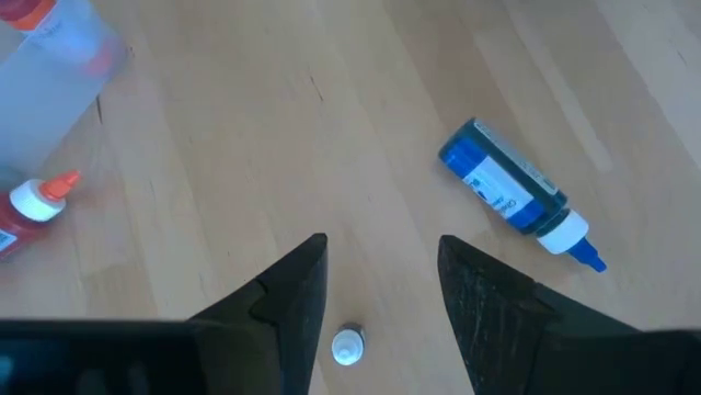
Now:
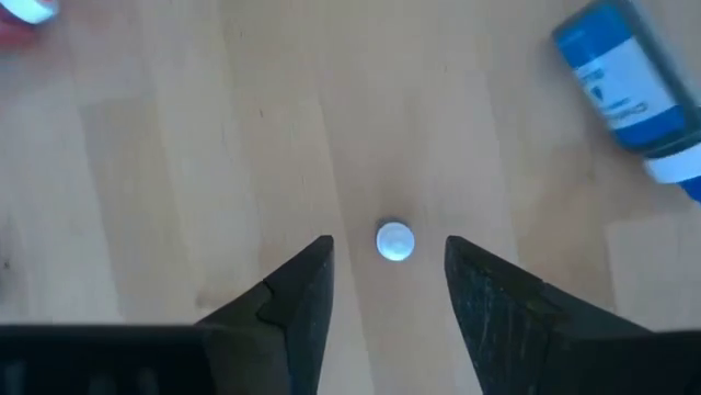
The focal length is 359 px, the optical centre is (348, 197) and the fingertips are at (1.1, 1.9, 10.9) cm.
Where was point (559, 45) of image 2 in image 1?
[445, 163]
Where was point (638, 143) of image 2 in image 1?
[523, 227]
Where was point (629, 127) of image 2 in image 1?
[512, 216]
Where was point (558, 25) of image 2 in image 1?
[440, 150]
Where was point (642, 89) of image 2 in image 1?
[507, 190]
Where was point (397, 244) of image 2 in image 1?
[347, 350]
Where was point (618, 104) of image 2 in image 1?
[497, 202]
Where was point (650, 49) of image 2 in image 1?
[502, 163]
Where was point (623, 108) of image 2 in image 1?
[501, 204]
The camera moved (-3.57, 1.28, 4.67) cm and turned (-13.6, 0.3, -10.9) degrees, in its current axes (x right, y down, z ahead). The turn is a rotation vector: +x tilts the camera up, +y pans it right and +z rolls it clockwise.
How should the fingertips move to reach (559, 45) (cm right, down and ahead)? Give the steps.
Same point in image 1: (445, 163)
Lens distortion: small
Corrected for the turn = (445, 163) rotated by (13.6, -0.3, 10.9) degrees = (461, 94)
Disparity in x = 461 - 559 = -98 px
Pixels from centre = 461 - 348 = 113 px
Depth = (focal length * move right - pixels from centre * move ahead) / disparity = (359 * (-3.57) - 113 * 4.67) / (-98) = (-1281.63 - 527.71) / (-98) = -1809.34 / (-98) = 18.5 cm
Right of the camera ≈ 11.0 cm
Down from the camera ≈ -8.0 cm
Offset = (right, down, depth) - fingertips = (11.0, -8.0, 18.5) - (1.1, 1.9, 10.9) = (9.9, -9.9, 7.6) cm
Between the fingers? no
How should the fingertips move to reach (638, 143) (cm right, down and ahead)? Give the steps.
Same point in image 1: (523, 227)
Lens distortion: small
Corrected for the turn = (523, 227) rotated by (13.6, -0.3, 10.9) degrees = (520, 174)
Disparity in x = 520 - 638 = -118 px
Pixels from centre = 520 - 348 = 172 px
Depth = (focal length * move right - pixels from centre * move ahead) / disparity = (359 * (-3.57) - 172 * 4.67) / (-118) = (-1281.63 - 803.24) / (-118) = -2084.87 / (-118) = 17.7 cm
Right of the camera ≈ 14.5 cm
Down from the camera ≈ -2.7 cm
Offset = (right, down, depth) - fingertips = (14.5, -2.7, 17.7) - (1.1, 1.9, 10.9) = (13.4, -4.6, 6.8) cm
Between the fingers? no
